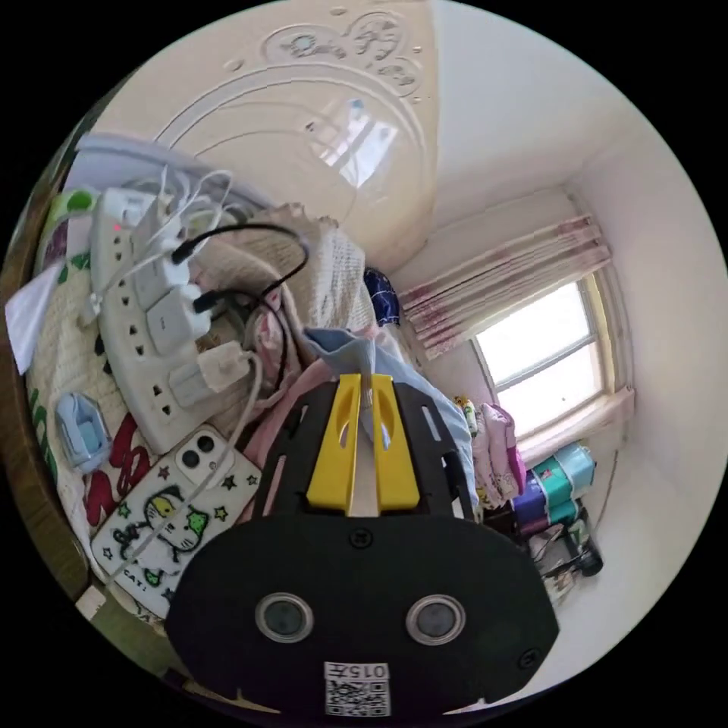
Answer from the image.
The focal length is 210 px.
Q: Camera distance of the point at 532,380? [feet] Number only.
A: 6.8
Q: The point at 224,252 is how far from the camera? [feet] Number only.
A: 0.7
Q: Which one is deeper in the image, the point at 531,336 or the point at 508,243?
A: point at 531,336
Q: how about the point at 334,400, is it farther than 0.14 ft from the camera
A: yes
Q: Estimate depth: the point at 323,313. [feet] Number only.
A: 1.4
